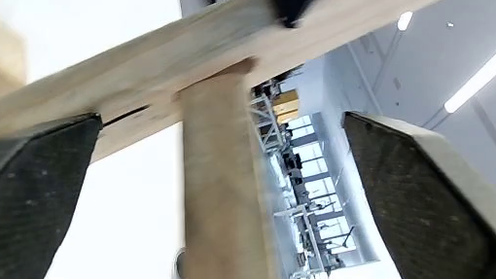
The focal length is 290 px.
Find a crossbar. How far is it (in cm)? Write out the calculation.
Pixel: (219, 177)
Edge pixels: (184, 199), (264, 192)
Size in the image = √((264 − 184)² + (199 − 192)²) = 80 px
Physical size ≈ 2.6 cm
Depth = focal length × physical size / size in the image = 290 × 2.6 / 80 = 9.4 cm
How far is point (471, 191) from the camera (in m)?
0.054
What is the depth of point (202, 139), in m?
0.102
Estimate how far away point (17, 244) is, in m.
0.058
